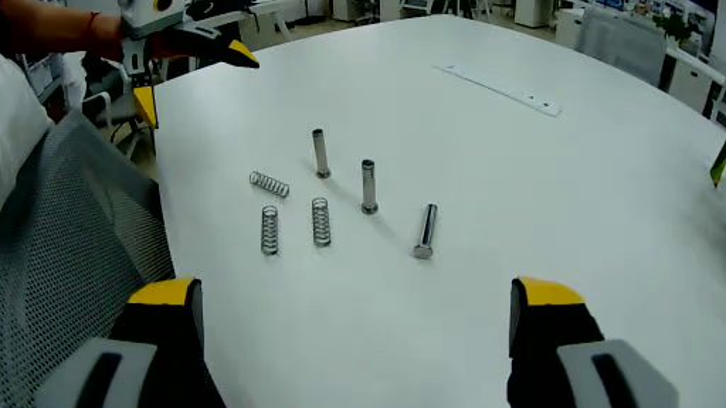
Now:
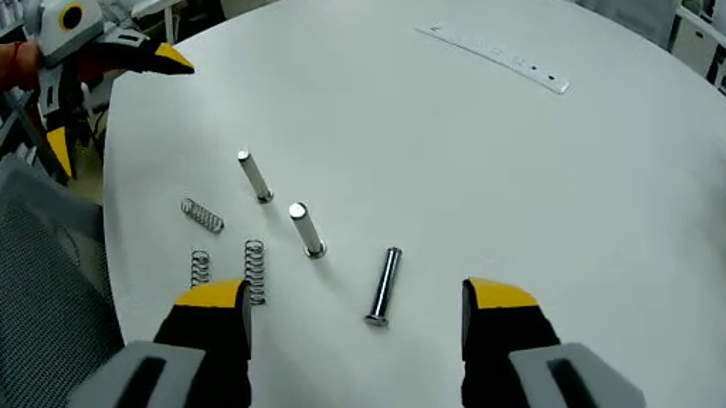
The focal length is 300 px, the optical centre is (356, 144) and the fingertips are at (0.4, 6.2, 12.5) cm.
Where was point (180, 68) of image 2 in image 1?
[248, 62]
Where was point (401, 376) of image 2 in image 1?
[444, 294]
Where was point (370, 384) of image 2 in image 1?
[418, 300]
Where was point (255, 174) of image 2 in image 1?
[321, 150]
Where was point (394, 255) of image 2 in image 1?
[433, 209]
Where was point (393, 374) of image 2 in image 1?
[438, 293]
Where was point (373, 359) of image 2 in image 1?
[420, 282]
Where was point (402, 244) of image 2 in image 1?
[437, 203]
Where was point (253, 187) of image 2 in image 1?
[316, 162]
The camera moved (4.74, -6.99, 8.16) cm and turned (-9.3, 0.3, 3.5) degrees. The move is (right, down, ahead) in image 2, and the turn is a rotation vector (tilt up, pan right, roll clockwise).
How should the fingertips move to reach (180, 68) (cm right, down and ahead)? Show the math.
Same point in image 1: (248, 62)
Lens distortion: too large to triangulate
Estimated depth: about 25.8 cm
Right of the camera: about -17.7 cm
Down from the camera: about -7.6 cm
Offset = (right, down, depth) - fingertips = (-17.7, -7.6, 25.8) - (0.4, 6.2, 12.5) = (-18.1, -13.8, 13.3) cm
Between the fingers? no
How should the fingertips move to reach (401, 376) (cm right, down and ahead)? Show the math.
Same point in image 1: (444, 294)
Lens distortion: too large to triangulate
Estimated depth: about 15.1 cm
Right of the camera: about 3.0 cm
Down from the camera: about 15.2 cm
Offset = (right, down, depth) - fingertips = (3.0, 15.2, 15.1) - (0.4, 6.2, 12.5) = (2.6, 9.0, 2.6) cm
Between the fingers? no
